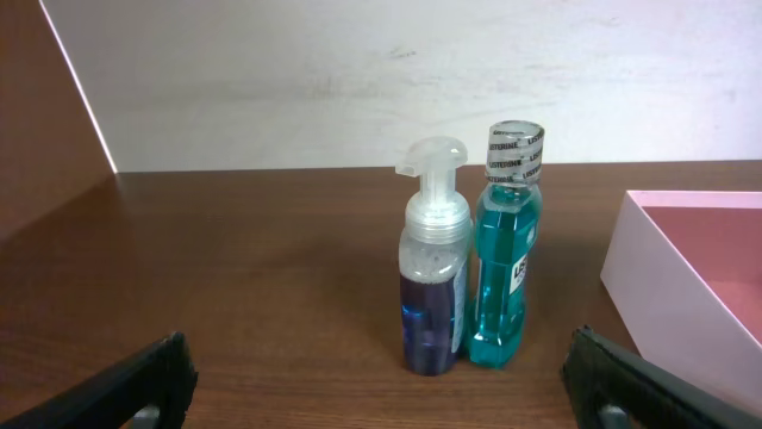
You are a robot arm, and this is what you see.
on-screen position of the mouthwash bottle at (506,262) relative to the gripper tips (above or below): above
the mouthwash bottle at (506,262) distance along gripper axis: 133 millimetres
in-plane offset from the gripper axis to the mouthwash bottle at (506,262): 78 millimetres right and 60 millimetres down
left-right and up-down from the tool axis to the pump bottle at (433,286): 33 millimetres right and 74 millimetres down
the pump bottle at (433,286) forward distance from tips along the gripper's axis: 127 millimetres
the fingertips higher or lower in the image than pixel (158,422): higher
